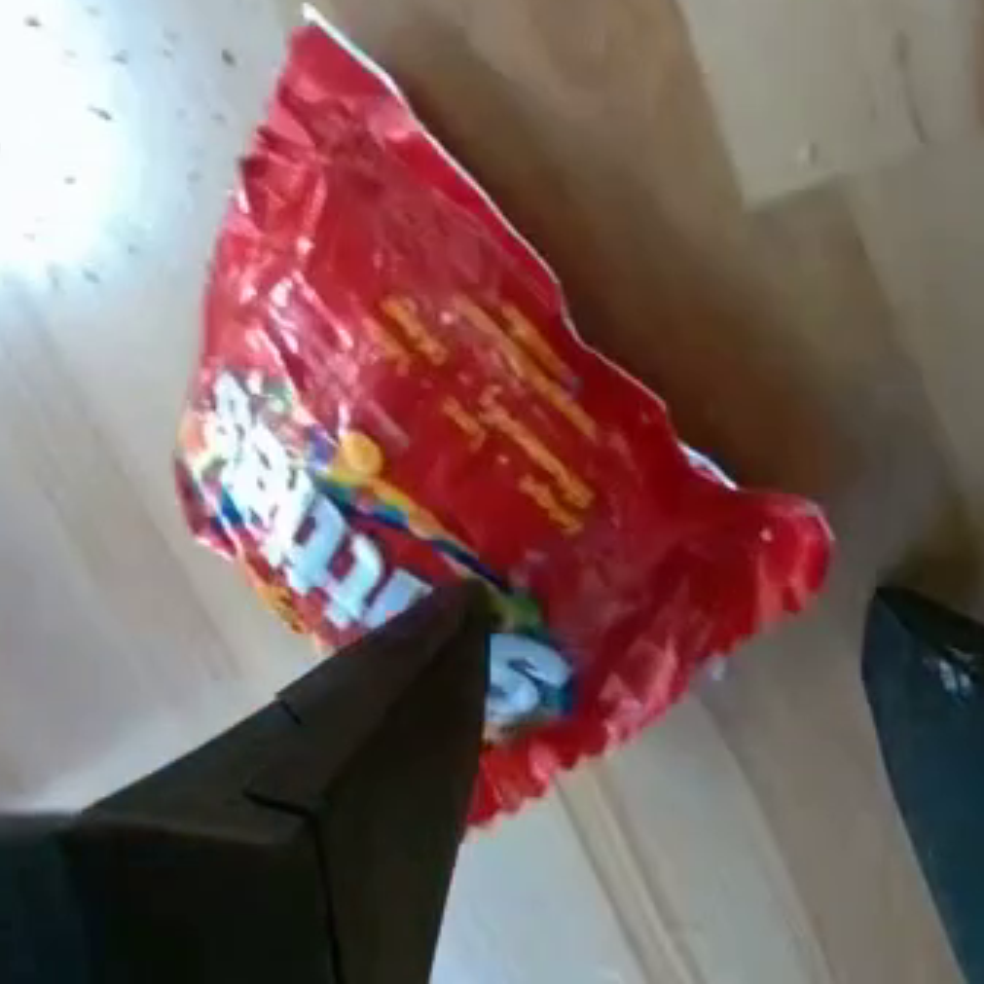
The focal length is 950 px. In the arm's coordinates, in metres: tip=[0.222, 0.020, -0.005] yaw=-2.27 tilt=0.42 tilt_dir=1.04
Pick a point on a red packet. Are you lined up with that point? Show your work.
Red packet: pixel (462, 550)
Going straight down, the gripper lands at: (689, 631)
Error right in the picture ≈ -0.022 m
Error up in the picture ≈ 0.011 m
Picture right, in the arm's axes = (cos(yaw), sin(yaw)) = (cos(-2.27), sin(-2.27)) = (-0.644, -0.765)
Picture up, in the arm's axes = (-sin(yaw), cos(yaw)) = (0.765, -0.644)
Move = error right × picture right + error up × picture up = -0.022 × (-0.644, -0.765) + 0.011 × (0.765, -0.644) = (0.023, 0.010) m
Goal = tip + move = (0.222, 0.020) + (0.023, 0.010) = (0.245, 0.030) m
Length of the move = √(0.023² + 0.010²) = 0.025 m
Lined up (within 0.02 m)? 0.025 ≥ 0.02, so no
